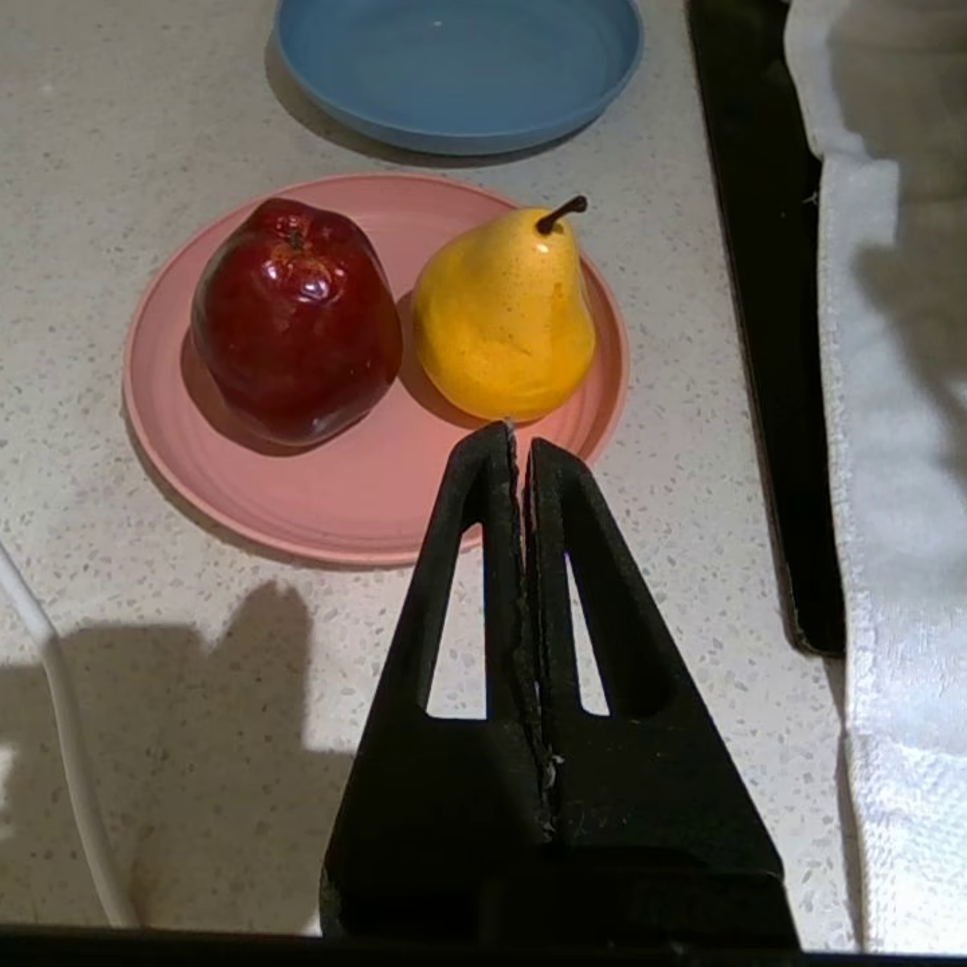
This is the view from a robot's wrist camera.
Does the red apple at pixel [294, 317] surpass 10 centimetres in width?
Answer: No.
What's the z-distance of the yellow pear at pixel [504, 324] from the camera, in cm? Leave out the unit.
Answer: 29.5
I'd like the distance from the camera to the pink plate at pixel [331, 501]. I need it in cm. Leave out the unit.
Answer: 31.8
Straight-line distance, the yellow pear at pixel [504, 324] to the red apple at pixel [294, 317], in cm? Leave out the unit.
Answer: 7.1
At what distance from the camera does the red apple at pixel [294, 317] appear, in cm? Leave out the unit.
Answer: 27.4
